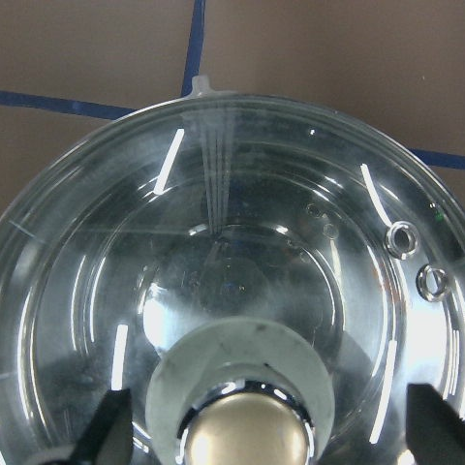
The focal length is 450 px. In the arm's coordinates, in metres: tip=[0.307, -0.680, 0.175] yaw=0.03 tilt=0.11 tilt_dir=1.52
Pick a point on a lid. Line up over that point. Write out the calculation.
Lid: at (223, 164)
Spot straight below the gripper: (265, 394)
Error right in the picture ≈ -0.013 m
Error up in the picture ≈ 0.090 m
Picture right, in the arm's axes = (cos(yaw), sin(yaw)) = (cos(0.03), sin(0.03)) = (1.000, 0.030)
Picture up, in the arm's axes = (-sin(yaw), cos(yaw)) = (-0.030, 1.000)
Move = error right × picture right + error up × picture up = -0.013 × (1.000, 0.030) + 0.090 × (-0.030, 1.000) = (-0.016, 0.090) m
New position = tip + move = (0.307, -0.680) + (-0.016, 0.090) = (0.291, -0.590) m
Length of the move = √((-0.016)² + 0.090²) = 0.091 m
Lined up before the move (within 0.02 m)? 0.091 ≥ 0.02, so no
